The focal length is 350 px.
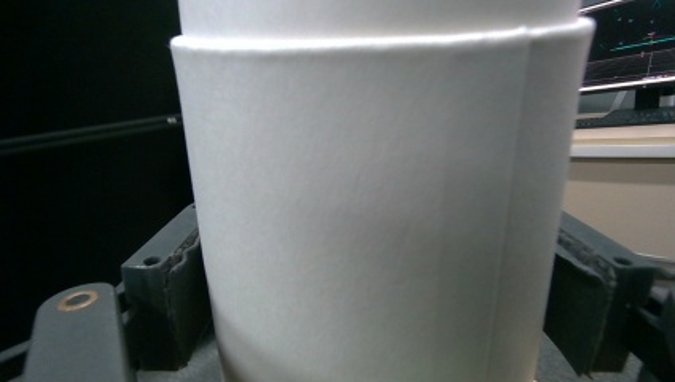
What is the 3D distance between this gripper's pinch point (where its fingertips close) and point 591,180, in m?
1.482

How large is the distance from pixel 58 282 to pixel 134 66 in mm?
690

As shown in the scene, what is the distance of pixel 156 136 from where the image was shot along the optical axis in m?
1.126

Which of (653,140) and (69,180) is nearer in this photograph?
(69,180)

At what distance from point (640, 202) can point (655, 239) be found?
0.136 metres

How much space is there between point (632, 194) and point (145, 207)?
5.471 ft

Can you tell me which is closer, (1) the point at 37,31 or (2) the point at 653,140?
(1) the point at 37,31

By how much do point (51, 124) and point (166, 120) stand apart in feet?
0.974

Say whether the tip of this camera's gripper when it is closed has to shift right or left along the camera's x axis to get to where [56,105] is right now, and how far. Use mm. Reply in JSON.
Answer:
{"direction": "left", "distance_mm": 776}

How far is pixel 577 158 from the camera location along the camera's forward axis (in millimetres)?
1277

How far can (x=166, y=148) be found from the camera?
1.158 m

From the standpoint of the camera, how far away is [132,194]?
1.119 metres

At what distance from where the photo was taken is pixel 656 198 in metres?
1.149

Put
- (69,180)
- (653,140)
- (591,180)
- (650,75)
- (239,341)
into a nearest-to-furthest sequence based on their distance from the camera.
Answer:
(239,341) < (69,180) < (653,140) < (591,180) < (650,75)

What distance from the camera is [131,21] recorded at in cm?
101.3

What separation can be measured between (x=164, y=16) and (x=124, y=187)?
55.0 cm

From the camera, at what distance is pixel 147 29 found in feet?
3.432

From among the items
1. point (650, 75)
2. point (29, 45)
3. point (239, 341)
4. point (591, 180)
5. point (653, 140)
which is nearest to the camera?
point (239, 341)

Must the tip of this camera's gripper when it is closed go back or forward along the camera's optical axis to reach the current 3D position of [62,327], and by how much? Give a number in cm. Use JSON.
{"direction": "back", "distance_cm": 5.6}

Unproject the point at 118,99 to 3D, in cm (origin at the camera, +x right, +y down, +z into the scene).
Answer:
(-65.8, -27.5, 103.7)

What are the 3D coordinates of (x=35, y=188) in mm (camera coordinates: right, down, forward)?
(-831, -6, 948)

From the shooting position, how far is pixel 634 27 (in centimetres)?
139.7

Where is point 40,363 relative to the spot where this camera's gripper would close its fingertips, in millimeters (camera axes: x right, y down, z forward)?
(-52, 18, -63)

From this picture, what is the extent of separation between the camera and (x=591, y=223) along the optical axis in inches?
51.59

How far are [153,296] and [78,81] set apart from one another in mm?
1177

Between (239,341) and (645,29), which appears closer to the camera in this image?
(239,341)

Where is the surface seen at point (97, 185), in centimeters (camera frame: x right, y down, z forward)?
(-72.9, -1.6, 104.9)
